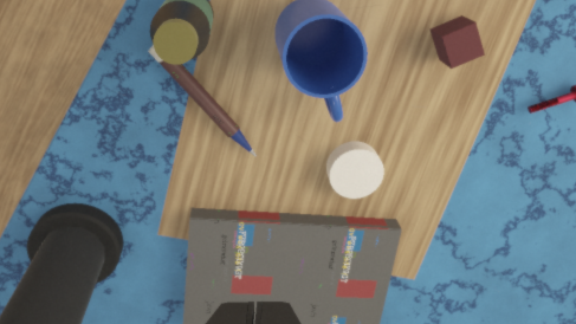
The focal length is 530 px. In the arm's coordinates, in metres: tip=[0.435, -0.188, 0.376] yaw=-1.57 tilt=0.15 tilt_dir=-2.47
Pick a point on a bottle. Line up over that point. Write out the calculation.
Bottle: pixel (182, 26)
Spot straight below the gripper: (241, 32)
Offset right in the image ≈ -0.040 m
Offset up in the image ≈ 0.030 m
Image right, in the arm's axes = (cos(yaw), sin(yaw)) = (cos(-1.57), sin(-1.57)) = (0.001, -1.000)
Image up, in the arm's axes = (-sin(yaw), cos(yaw)) = (1.000, 0.001)
Move = offset right × image right + offset up × image up = -0.040 × (0.001, -1.000) + 0.030 × (1.000, 0.001) = (0.030, 0.040) m
Target = tip + move = (0.435, -0.188) + (0.030, 0.040) = (0.465, -0.148) m
Distance to move = √(0.030² + 0.040²) = 0.050 m
Already lined up (within 0.02 m)? 0.050 ≥ 0.02, so no
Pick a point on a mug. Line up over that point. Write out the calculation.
Mug: pixel (321, 50)
Spot straight below the gripper: (241, 32)
Offset right in the image ≈ 0.073 m
Offset up in the image ≈ -0.018 m
Image right, in the arm's axes = (cos(yaw), sin(yaw)) = (cos(-1.57), sin(-1.57)) = (0.001, -1.000)
Image up, in the arm's axes = (-sin(yaw), cos(yaw)) = (1.000, 0.001)
Move = offset right × image right + offset up × image up = 0.073 × (0.001, -1.000) + (-0.018) × (1.000, 0.001) = (-0.018, -0.073) m
Target = tip + move = (0.435, -0.188) + (-0.018, -0.073) = (0.417, -0.261) m
Distance to move = √((-0.018)² + (-0.073)²) = 0.075 m
Already lined up (within 0.02 m)? 0.075 ≥ 0.02, so no
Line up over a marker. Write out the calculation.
Marker: pixel (205, 101)
Spot straight below the gripper: (241, 32)
Offset right in the image ≈ -0.036 m
Offset up in the image ≈ -0.060 m
Image right, in the arm's axes = (cos(yaw), sin(yaw)) = (cos(-1.57), sin(-1.57)) = (0.001, -1.000)
Image up, in the arm's axes = (-sin(yaw), cos(yaw)) = (1.000, 0.001)
Move = offset right × image right + offset up × image up = -0.036 × (0.001, -1.000) + (-0.060) × (1.000, 0.001) = (-0.060, 0.036) m
Target = tip + move = (0.435, -0.188) + (-0.060, 0.036) = (0.375, -0.152) m
Distance to move = √((-0.060)² + 0.036²) = 0.070 m
Already lined up (within 0.02 m)? 0.070 ≥ 0.02, so no
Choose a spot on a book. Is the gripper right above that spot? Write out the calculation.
Book: pixel (291, 267)
Spot straight below the gripper: (241, 32)
Offset right in the image ≈ 0.042 m
Offset up in the image ≈ -0.250 m
Image right, in the arm's axes = (cos(yaw), sin(yaw)) = (cos(-1.57), sin(-1.57)) = (0.001, -1.000)
Image up, in the arm's axes = (-sin(yaw), cos(yaw)) = (1.000, 0.001)
Move = offset right × image right + offset up × image up = 0.042 × (0.001, -1.000) + (-0.250) × (1.000, 0.001) = (-0.250, -0.042) m
Target = tip + move = (0.435, -0.188) + (-0.250, -0.042) = (0.185, -0.230) m
Distance to move = √((-0.250)² + (-0.042)²) = 0.254 m
Lined up (within 0.02 m)? 0.254 ≥ 0.02, so no
